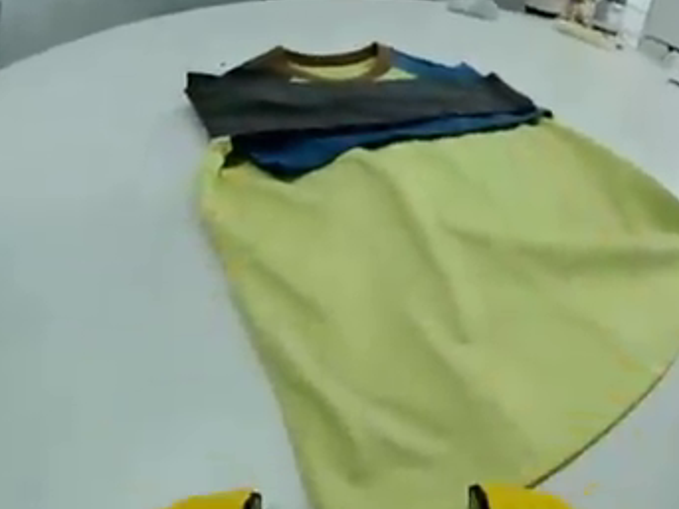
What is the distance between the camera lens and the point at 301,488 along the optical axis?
0.126 meters

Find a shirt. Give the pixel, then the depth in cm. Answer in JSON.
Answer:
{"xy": [454, 276], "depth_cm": 19.9}

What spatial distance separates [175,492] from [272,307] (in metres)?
0.087

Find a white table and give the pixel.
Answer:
(6, 325)

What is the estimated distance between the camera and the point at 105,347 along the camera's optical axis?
0.165m

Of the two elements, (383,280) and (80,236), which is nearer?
(383,280)

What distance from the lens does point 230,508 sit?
88mm

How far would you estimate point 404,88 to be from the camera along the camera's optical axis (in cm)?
38.8

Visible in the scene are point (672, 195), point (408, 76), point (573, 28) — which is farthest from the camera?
point (573, 28)

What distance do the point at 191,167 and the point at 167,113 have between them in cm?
11.5

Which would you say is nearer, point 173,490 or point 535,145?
point 173,490

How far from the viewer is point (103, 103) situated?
383 millimetres

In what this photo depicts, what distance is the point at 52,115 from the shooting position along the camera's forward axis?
377 millimetres

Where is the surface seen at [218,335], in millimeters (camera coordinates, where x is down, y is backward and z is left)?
(34, -173, 52)

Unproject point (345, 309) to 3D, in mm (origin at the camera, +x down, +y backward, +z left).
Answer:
(24, -180, -2)

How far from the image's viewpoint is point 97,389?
149 millimetres

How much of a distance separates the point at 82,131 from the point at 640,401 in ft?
1.521

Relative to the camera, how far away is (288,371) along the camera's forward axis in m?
0.158

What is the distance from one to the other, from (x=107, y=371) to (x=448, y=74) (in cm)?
43.9
